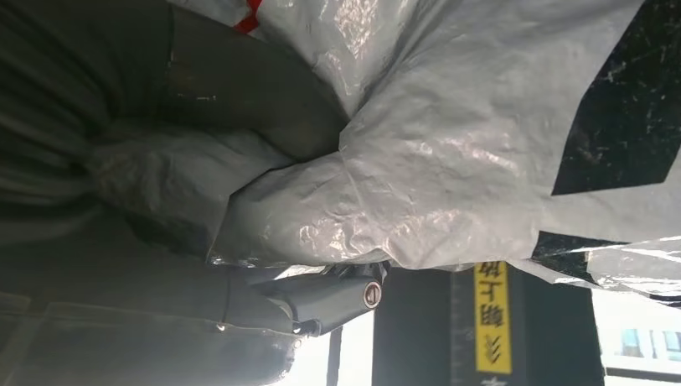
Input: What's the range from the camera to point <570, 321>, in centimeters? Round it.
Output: 26
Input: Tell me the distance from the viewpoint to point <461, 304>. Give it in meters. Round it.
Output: 0.26
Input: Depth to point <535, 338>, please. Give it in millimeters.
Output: 252
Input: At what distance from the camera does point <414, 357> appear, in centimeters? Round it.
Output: 25
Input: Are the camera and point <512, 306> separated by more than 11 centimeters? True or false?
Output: True
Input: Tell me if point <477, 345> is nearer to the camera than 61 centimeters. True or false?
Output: True
